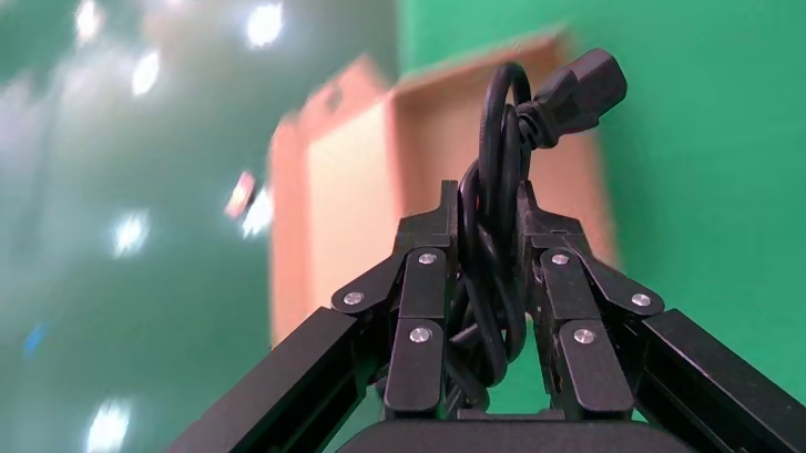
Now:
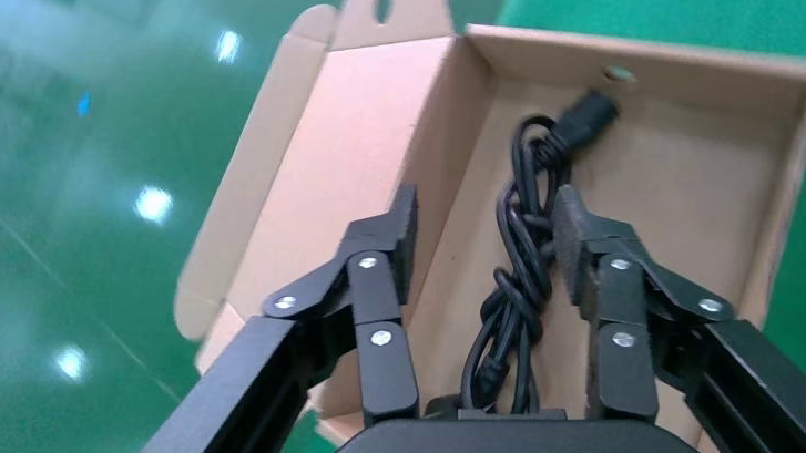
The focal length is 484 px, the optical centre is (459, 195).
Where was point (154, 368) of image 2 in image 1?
hidden
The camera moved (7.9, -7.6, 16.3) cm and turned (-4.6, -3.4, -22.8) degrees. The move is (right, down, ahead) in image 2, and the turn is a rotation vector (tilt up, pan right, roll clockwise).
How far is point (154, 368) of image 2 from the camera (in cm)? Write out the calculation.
Same point in image 1: hidden, so can't triangulate
Estimated depth ≈ 39.6 cm
